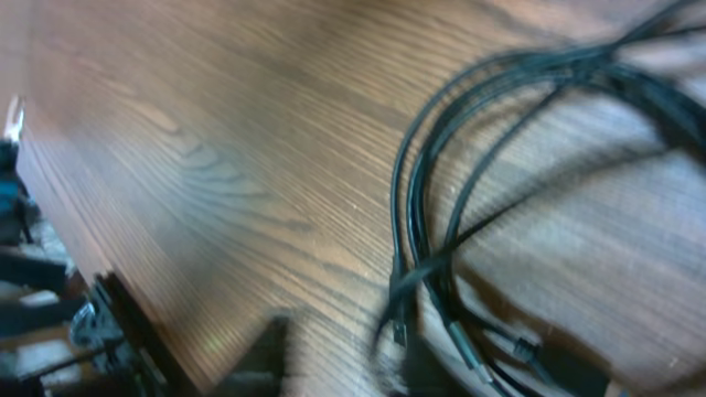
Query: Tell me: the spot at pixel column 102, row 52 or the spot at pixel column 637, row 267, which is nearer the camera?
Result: spot at pixel column 637, row 267
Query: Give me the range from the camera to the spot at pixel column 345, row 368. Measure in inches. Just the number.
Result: 9.0
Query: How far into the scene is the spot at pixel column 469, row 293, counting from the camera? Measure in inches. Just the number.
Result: 7.3
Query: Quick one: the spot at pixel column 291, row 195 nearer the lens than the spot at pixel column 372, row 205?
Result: No.
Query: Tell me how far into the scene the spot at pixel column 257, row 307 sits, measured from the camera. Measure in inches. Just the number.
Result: 10.9
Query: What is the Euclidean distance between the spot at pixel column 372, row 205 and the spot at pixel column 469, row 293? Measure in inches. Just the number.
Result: 2.9
